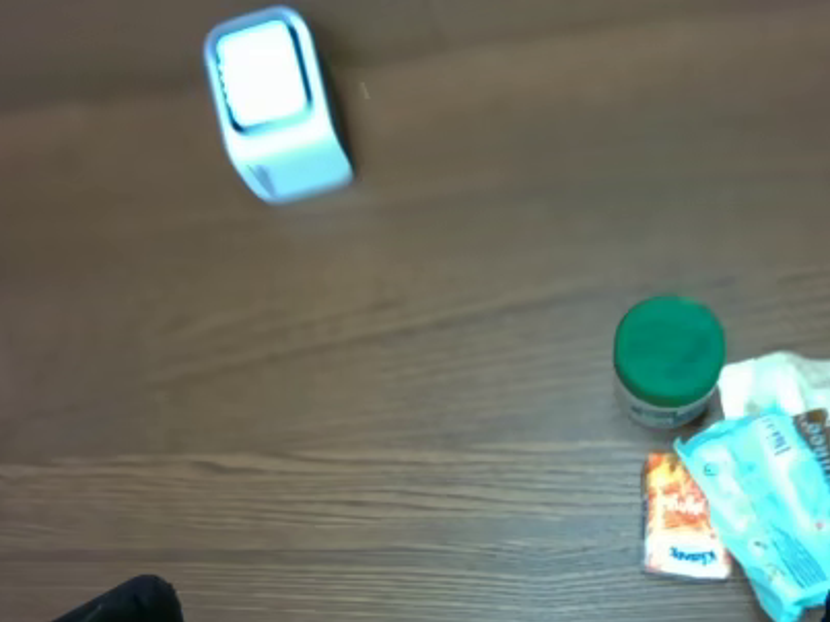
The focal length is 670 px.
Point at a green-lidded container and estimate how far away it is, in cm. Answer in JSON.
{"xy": [670, 349], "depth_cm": 39.2}
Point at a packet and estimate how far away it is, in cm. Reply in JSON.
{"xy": [781, 517], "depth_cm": 39.6}
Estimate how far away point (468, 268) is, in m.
0.527
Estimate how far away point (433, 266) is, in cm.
53.4
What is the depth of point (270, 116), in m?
0.527
